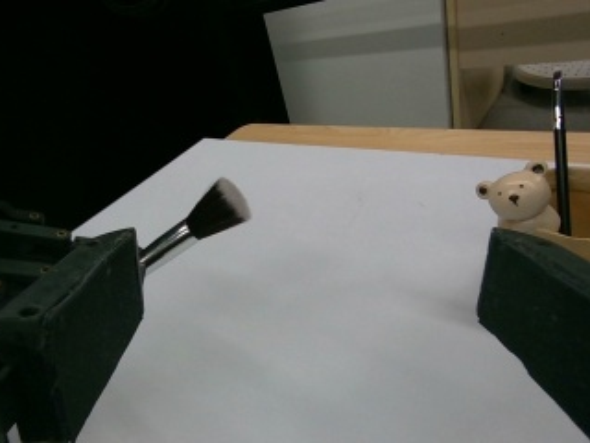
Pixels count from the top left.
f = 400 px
How far would I have to move to get from the surface at (x=412, y=48) to the thin dark stick near (x=563, y=139) in a straight line in metres?
1.33 meters

Seen from the camera, which is farther off, the surface at (x=365, y=366) or the surface at (x=365, y=59)?
the surface at (x=365, y=59)

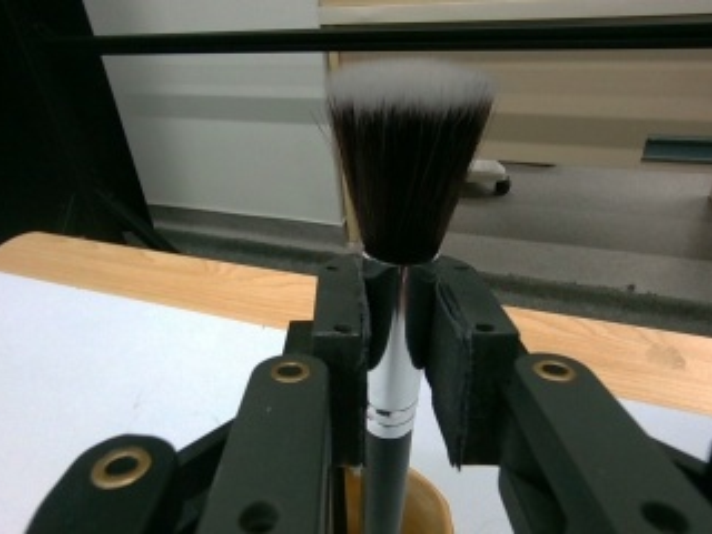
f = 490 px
How far would I have to move to get from the surface at (x=515, y=248) to the surface at (x=194, y=419) in a straight line in metres?
1.39 meters

Seen from the camera, which is farther off, the surface at (x=107, y=194) or the surface at (x=203, y=317)?
the surface at (x=107, y=194)

